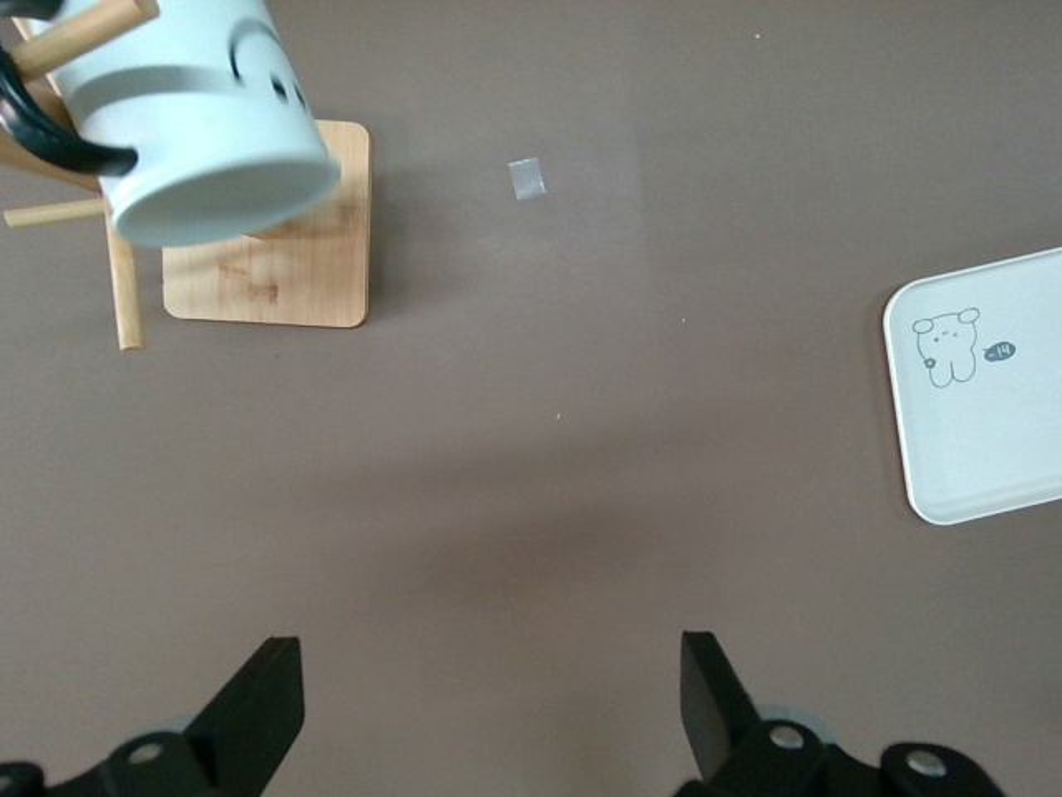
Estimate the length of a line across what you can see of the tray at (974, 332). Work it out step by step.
Real size ≈ 21.5 cm
Opposite edges: (969, 270), (1003, 510)
Size in pixels = √((1003 − 969)² + (510 − 270)²) = 242 px
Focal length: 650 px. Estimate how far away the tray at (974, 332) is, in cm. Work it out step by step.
Depth = focal length × real size / size in pixels = 650 × 21.5 / 242 = 57.7 cm
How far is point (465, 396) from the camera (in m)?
0.54
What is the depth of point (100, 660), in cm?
55.4
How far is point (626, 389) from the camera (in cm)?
54.2
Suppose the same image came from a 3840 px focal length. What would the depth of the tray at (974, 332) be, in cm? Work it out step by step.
Depth = focal length × real size / size in pixels = 3840 × 21.5 / 242 = 341.2 cm
